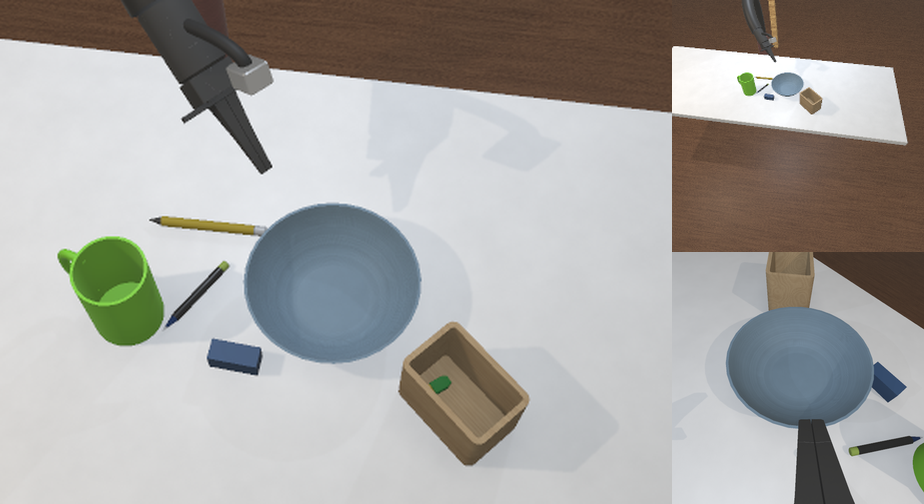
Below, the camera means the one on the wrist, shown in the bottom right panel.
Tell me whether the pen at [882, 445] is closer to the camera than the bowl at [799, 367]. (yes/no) Yes
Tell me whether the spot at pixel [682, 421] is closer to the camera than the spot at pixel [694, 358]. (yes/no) Yes
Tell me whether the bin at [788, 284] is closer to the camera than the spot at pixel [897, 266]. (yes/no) Yes
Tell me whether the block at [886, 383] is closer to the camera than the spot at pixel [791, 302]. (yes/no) Yes
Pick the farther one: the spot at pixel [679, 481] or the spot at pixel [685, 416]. The spot at pixel [685, 416]
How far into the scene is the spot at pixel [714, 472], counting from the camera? 7.7 in
